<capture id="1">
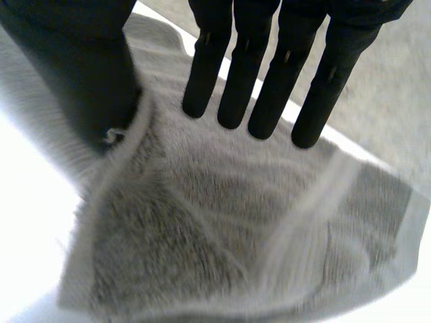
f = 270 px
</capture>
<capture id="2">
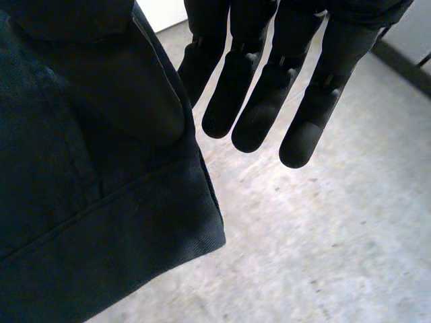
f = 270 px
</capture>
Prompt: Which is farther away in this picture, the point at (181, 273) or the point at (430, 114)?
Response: The point at (430, 114) is more distant.

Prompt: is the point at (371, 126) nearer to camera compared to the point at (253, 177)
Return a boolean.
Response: False

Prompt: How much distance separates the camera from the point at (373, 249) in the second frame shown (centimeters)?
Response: Somewhere near 80.7 cm.

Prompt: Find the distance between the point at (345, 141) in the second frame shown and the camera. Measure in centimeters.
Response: It's about 96.6 cm away.

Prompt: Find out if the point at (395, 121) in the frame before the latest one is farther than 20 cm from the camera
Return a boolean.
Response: True

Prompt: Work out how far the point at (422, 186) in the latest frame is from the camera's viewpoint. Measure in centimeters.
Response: It's 92.4 cm away.

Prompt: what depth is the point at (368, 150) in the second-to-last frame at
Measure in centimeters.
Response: Its depth is about 52.7 cm.

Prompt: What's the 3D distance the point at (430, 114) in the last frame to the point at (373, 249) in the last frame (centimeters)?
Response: I get 66.5 cm.

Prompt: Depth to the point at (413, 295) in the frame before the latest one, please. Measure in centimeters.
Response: Around 20.8 cm.

